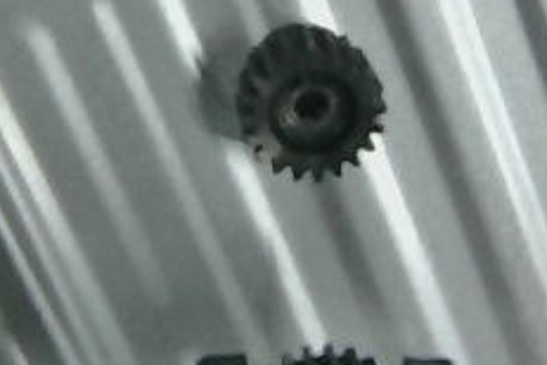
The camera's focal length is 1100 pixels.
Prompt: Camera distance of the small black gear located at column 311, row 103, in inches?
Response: 6.4 in

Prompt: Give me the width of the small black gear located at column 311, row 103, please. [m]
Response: 0.021 m

